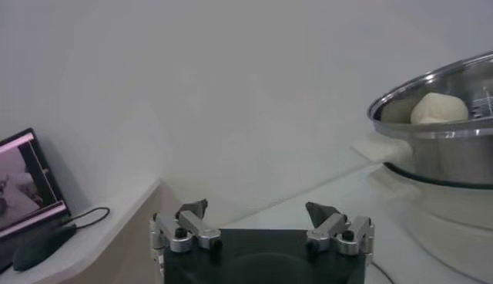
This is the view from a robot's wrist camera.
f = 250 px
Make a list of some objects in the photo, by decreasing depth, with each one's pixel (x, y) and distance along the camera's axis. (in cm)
1. laptop: [32, 203], 65.9 cm
2. black computer mouse: [32, 252], 44.1 cm
3. white steamed bun: [434, 107], 38.9 cm
4. metal steamer basket: [461, 153], 25.6 cm

